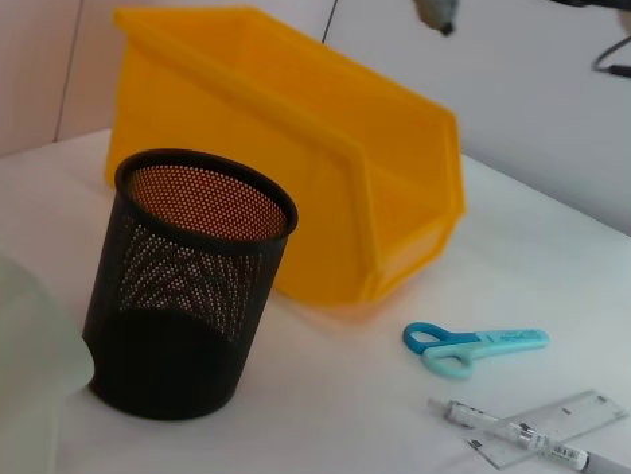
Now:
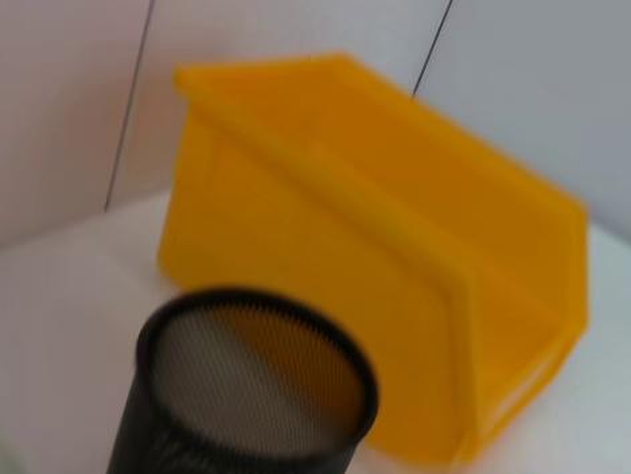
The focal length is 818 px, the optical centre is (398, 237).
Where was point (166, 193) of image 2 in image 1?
[107, 127]
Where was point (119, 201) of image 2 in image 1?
[67, 134]
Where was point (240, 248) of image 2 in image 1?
hidden
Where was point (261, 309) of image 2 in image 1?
[203, 168]
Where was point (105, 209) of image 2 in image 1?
[55, 139]
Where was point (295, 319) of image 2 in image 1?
[229, 175]
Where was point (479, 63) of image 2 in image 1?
[372, 26]
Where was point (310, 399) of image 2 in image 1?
[245, 235]
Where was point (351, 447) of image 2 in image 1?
[278, 243]
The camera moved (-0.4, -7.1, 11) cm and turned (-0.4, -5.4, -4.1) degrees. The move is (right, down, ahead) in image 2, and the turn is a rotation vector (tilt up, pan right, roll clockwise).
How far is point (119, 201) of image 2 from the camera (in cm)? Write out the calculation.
In image 1: (67, 134)
Lens distortion: small
Without the rotation = (67, 134) rotated by (0.4, 5.4, 4.1) degrees = (161, 112)
Shift in y = 112 − 201 = -89 px
Pixels from centre = 112 − 237 = -125 px
Depth = (focal length × move down − pixels from centre × move ahead) / shift = (818 × (-7.1) − (-125) × 11) / (-89) = (-5807.8 − (-1375)) / (-89) = -4432.8 / (-89) = 49.8 cm
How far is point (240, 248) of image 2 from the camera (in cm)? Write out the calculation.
In image 1: hidden, so can't triangulate
Estimated depth ≈ 41.9 cm
